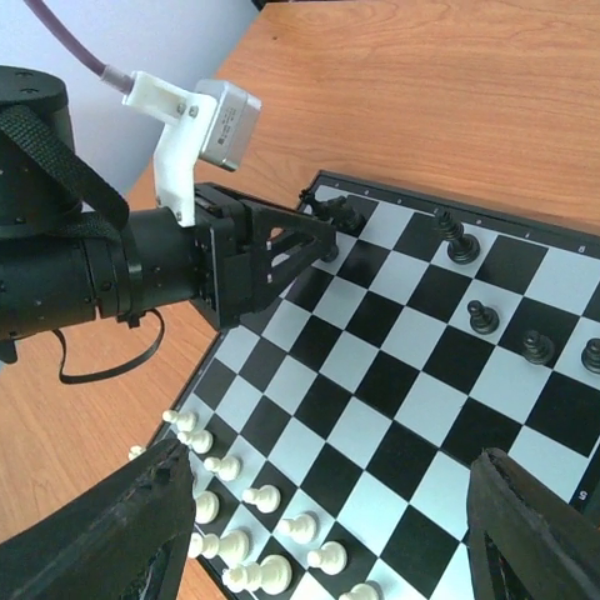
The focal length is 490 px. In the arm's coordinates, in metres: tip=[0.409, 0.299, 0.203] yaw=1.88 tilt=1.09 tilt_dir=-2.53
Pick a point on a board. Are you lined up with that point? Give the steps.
Board: at (358, 396)
Spot straight below the gripper: (532, 534)
Offset right in the image ≈ -0.083 m
Offset up in the image ≈ 0.078 m
Image right, in the arm's axes = (cos(yaw), sin(yaw)) = (cos(1.88), sin(1.88)) = (-0.304, 0.953)
Image up, in the arm's axes = (-sin(yaw), cos(yaw)) = (-0.953, -0.304)
Move = offset right × image right + offset up × image up = -0.083 × (-0.304, 0.953) + 0.078 × (-0.953, -0.304) = (-0.049, -0.103) m
Goal = tip + move = (0.409, 0.299) + (-0.049, -0.103) = (0.360, 0.196) m
Length of the move = √((-0.049)² + (-0.103)²) = 0.114 m
Lined up (within 0.02 m)? 0.114 ≥ 0.02, so no
